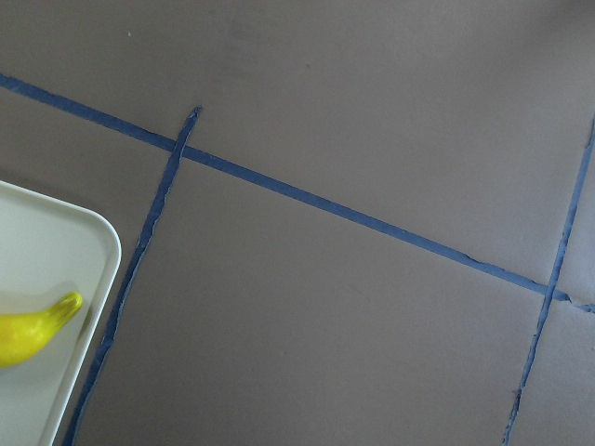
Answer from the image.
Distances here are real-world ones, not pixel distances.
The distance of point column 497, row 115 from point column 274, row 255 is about 10.6 in.
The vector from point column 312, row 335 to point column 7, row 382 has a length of 9.4 in.
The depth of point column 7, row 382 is 12.6 in.
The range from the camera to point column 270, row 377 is 14.8 in.
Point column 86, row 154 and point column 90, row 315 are 4.9 in apart.
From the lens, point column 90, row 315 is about 13.1 in away.
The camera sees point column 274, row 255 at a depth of 14.8 in.
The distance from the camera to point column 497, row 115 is 17.2 in.
